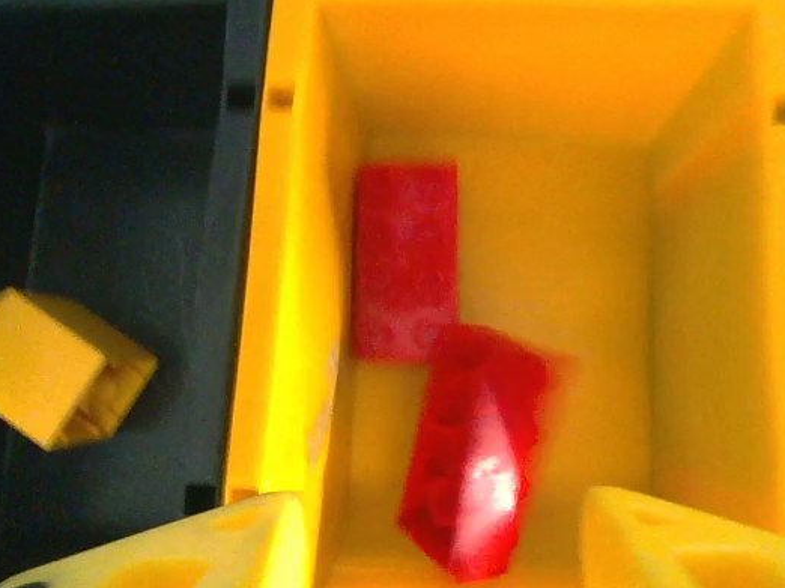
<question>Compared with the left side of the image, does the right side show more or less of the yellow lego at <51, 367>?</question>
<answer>less</answer>
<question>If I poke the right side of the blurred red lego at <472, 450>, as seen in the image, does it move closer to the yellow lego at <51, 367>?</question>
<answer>yes</answer>
